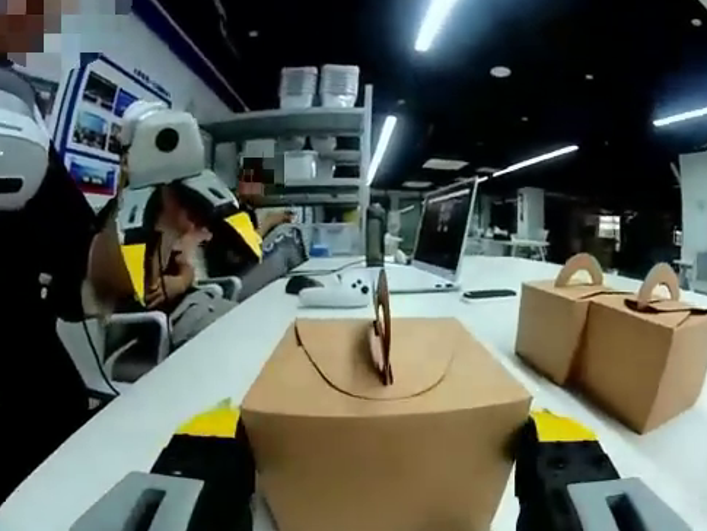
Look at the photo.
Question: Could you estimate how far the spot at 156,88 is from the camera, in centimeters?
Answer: 162.5 centimeters.

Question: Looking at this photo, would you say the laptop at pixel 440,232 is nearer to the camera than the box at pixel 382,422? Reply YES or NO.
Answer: NO.

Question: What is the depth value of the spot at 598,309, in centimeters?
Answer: 19.2 centimeters.

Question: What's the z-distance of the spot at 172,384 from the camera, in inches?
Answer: 9.6 inches.

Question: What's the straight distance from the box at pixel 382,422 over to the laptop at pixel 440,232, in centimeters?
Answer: 76.3 centimeters.

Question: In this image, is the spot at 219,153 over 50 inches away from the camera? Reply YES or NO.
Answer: YES.

